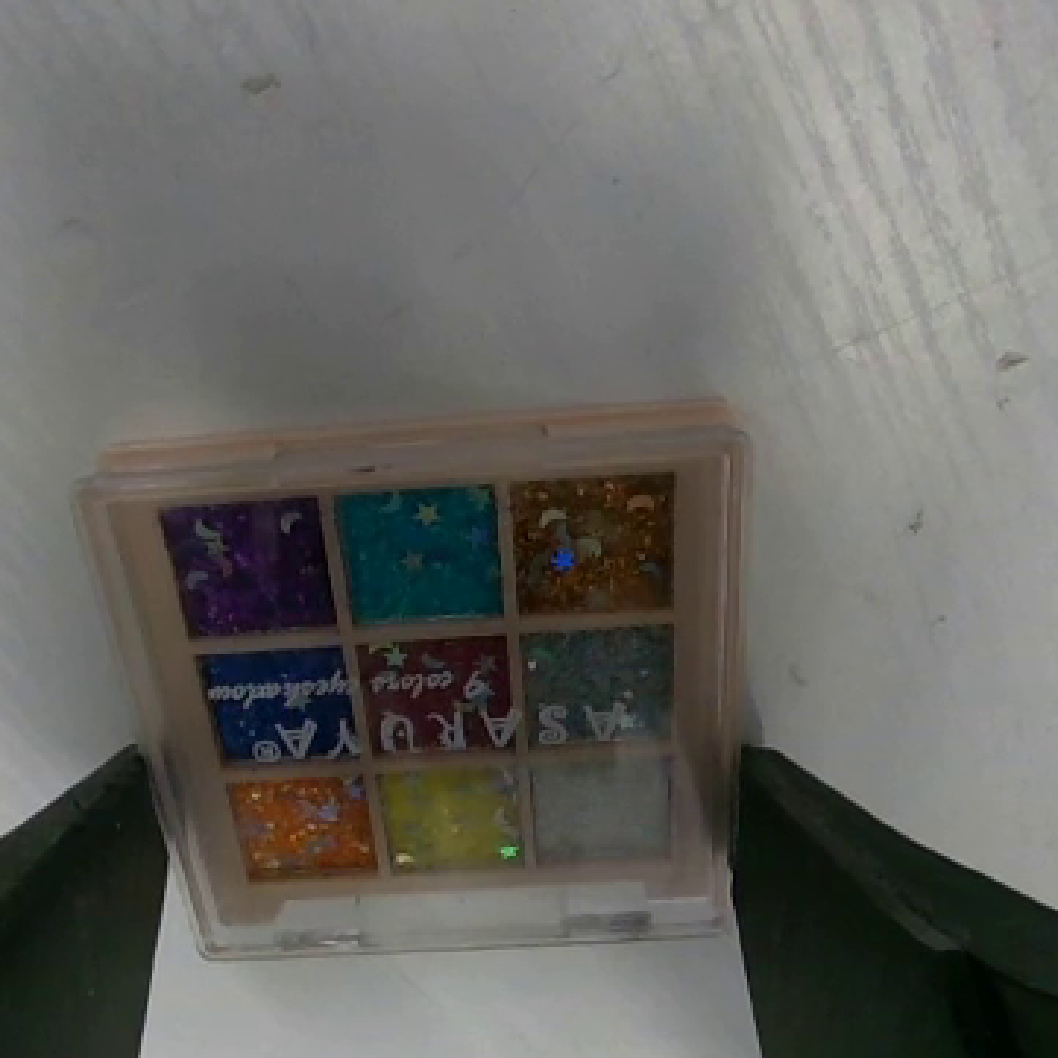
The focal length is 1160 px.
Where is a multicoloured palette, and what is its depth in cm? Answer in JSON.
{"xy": [423, 684], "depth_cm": 13.6}
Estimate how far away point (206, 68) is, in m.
0.105
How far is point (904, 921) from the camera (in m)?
0.088
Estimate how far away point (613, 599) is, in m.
0.130
